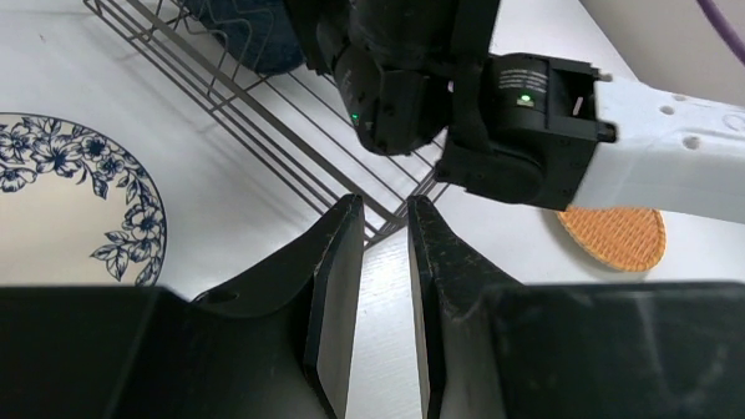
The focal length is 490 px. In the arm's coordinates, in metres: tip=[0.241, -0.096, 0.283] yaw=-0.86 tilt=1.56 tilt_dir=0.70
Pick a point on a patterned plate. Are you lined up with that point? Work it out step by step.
Patterned plate: at (81, 207)
Spot straight below the gripper: (248, 394)
Offset right in the image ≈ -0.149 m
Offset up in the image ≈ 0.116 m
Image right, in the arm's axes = (cos(yaw), sin(yaw)) = (cos(-0.86), sin(-0.86)) = (0.652, -0.758)
Image up, in the arm's axes = (-sin(yaw), cos(yaw)) = (0.758, 0.652)
Move = offset right · image right + offset up · image up = -0.149 · (0.652, -0.758) + 0.116 · (0.758, 0.652) = (-0.009, 0.189) m
Goal = tip + move = (0.241, -0.096) + (-0.009, 0.189) = (0.232, 0.093) m
Length of the move = √((-0.009)² + 0.189²) = 0.189 m
Lined up (within 0.02 m)? 0.189 ≥ 0.02, so no
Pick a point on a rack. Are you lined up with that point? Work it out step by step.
Rack: at (287, 104)
Spot straight below the gripper: (248, 394)
Offset right in the image ≈ -0.012 m (as if seen from straight overhead; perspective puts the point's pixel right of the landing spot)
Offset up in the image ≈ 0.276 m
Image right, in the arm's axes = (cos(yaw), sin(yaw)) = (cos(-0.86), sin(-0.86)) = (0.652, -0.758)
Image up, in the arm's axes = (-sin(yaw), cos(yaw)) = (0.758, 0.652)
Move = offset right · image right + offset up · image up = -0.012 · (0.652, -0.758) + 0.276 · (0.758, 0.652) = (0.201, 0.189) m
Goal = tip + move = (0.241, -0.096) + (0.201, 0.189) = (0.442, 0.093) m
Length of the move = √(0.201² + 0.189²) = 0.276 m
Lined up (within 0.02 m)? 0.276 ≥ 0.02, so no
